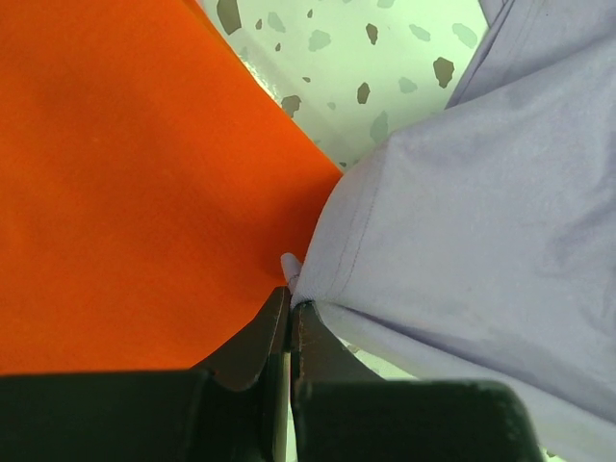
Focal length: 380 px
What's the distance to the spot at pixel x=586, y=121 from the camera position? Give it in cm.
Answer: Somewhere near 26.2 cm.
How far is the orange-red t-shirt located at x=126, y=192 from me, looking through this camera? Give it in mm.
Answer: I'd estimate 167 mm.
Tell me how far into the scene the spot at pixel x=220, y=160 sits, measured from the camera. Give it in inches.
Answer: It's 6.9 in away.
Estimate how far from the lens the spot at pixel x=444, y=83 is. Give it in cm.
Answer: About 25.8 cm.
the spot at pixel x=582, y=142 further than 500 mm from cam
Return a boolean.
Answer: false
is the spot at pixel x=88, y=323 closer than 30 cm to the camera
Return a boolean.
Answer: true
